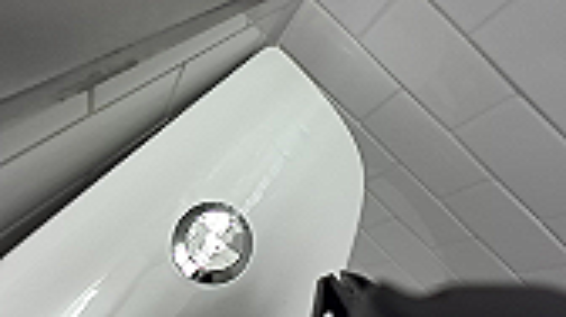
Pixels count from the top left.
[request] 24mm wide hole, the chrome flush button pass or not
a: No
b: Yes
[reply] a
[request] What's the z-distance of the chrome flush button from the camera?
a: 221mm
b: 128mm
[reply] a
